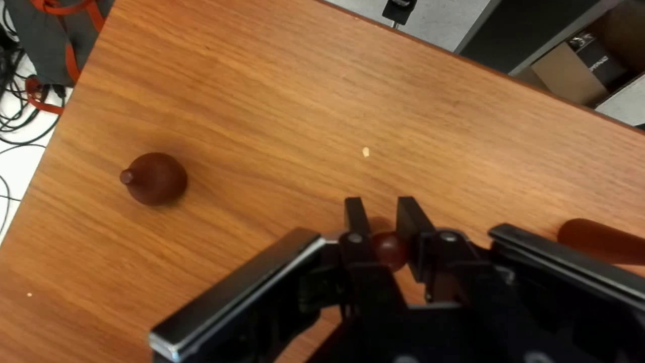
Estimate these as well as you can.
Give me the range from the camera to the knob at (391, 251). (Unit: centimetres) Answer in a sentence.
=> The knob at (391, 251) has a depth from the camera of 14.9 centimetres.
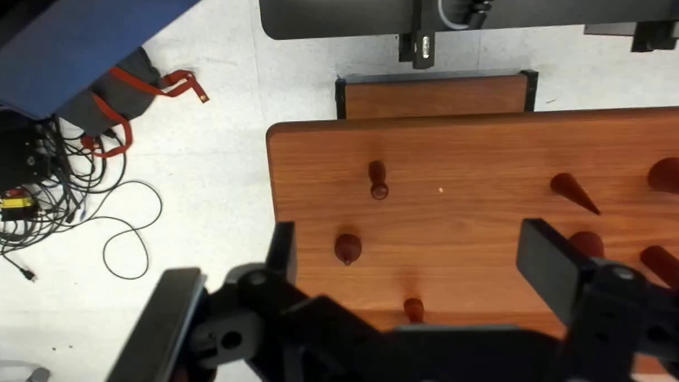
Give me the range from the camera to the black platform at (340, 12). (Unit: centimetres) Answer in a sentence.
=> The black platform at (340, 12) has a depth from the camera of 41.4 centimetres.
